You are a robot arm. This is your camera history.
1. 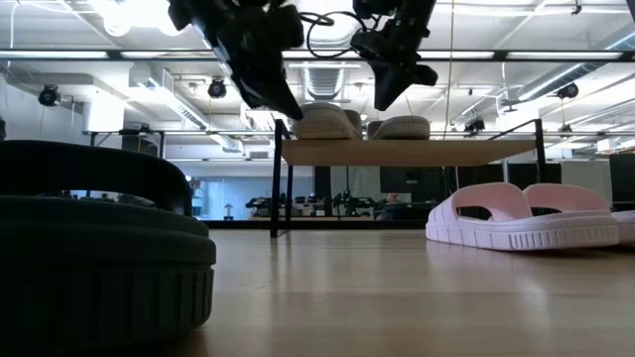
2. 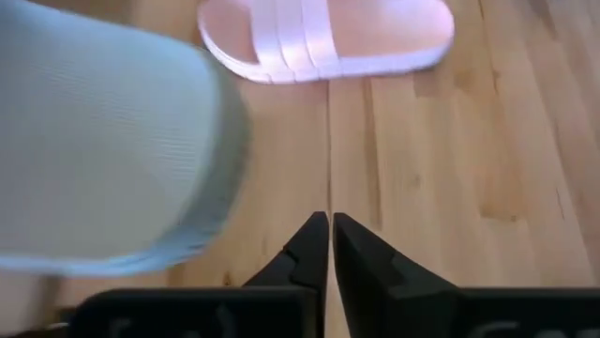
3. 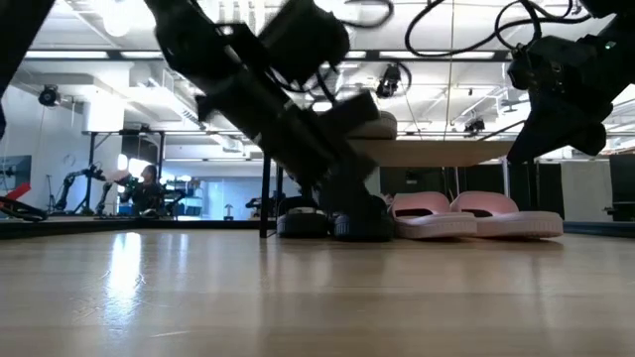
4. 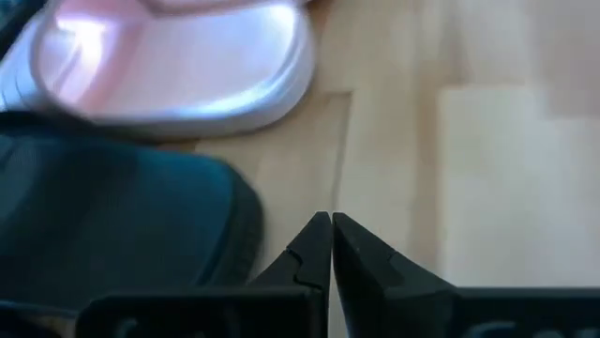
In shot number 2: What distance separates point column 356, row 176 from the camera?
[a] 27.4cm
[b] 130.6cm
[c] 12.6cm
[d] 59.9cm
[a] 27.4cm
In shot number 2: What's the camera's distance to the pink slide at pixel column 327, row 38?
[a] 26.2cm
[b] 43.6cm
[a] 26.2cm
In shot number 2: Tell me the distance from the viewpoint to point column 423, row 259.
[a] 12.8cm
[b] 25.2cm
[b] 25.2cm
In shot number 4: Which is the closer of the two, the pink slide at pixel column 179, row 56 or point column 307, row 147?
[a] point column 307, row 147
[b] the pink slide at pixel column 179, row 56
[a] point column 307, row 147
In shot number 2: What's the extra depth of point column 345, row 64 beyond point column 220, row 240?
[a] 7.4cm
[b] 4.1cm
[b] 4.1cm
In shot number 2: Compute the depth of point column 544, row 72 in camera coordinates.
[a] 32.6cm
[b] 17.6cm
[a] 32.6cm
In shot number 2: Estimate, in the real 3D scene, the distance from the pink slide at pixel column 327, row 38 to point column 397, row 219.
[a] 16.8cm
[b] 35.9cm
[a] 16.8cm
